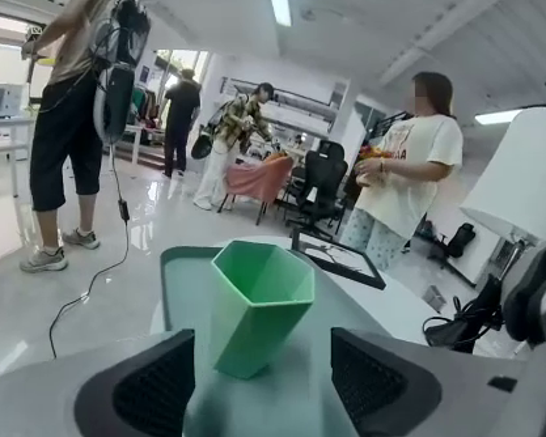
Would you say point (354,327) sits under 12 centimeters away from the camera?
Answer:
No.
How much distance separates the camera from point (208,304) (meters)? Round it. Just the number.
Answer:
0.19
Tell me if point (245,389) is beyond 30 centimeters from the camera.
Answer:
No.
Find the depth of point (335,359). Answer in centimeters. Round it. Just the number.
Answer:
8
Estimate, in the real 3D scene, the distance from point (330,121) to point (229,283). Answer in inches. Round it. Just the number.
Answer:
154
